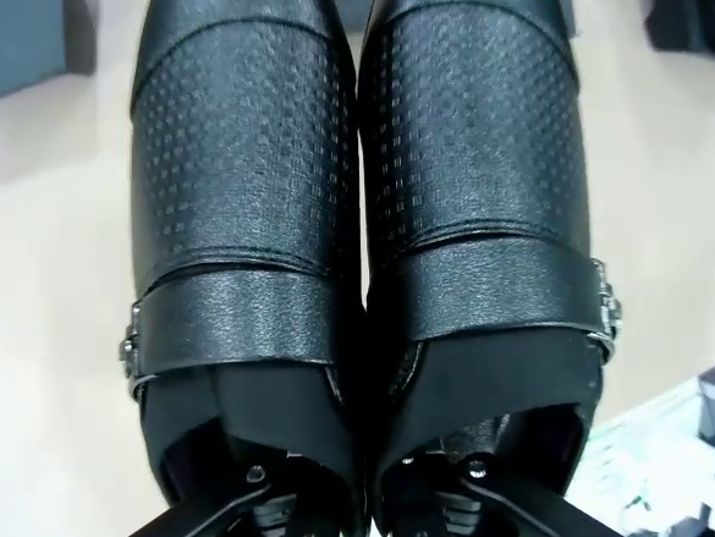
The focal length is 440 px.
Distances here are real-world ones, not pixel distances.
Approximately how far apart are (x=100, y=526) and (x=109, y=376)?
0.497ft

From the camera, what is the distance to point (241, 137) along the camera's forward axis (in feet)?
0.339

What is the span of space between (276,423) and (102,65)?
0.329 metres

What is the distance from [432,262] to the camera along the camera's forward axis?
4.07 inches

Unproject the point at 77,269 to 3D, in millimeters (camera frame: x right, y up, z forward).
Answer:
(-213, 1, 291)

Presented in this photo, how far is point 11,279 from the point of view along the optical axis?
27.8 cm

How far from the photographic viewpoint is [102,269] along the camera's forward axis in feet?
0.969

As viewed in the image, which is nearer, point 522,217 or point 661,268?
point 522,217

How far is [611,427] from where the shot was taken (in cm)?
57.7

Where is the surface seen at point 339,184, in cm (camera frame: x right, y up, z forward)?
(-0.5, 2.2, 11.6)

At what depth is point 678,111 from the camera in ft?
1.345

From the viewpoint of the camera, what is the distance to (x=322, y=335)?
0.100m

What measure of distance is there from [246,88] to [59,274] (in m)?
0.276

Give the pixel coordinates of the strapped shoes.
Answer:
(358,203)

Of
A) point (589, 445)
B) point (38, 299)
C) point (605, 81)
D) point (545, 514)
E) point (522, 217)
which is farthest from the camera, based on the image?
point (589, 445)

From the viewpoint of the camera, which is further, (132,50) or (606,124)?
(606,124)

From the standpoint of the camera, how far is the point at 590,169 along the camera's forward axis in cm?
38.2

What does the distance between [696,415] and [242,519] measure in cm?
84.5
